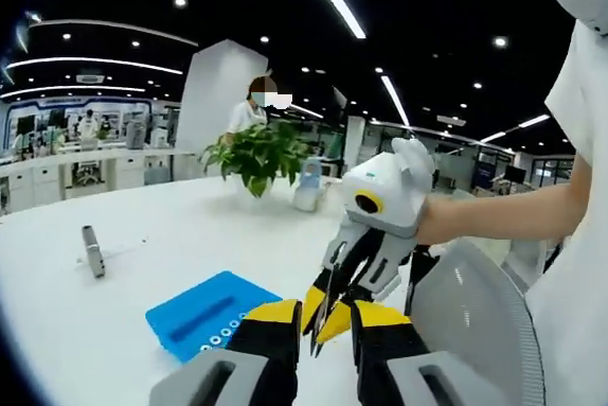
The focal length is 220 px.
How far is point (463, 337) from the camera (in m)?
0.215
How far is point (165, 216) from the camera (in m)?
0.567
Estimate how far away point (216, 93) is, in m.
2.481
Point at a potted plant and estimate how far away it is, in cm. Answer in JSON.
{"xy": [258, 156], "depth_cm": 68.1}
